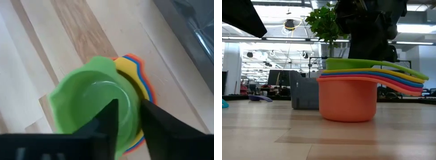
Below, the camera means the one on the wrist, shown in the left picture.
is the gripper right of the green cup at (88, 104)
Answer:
Yes.
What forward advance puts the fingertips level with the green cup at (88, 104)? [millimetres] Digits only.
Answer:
16
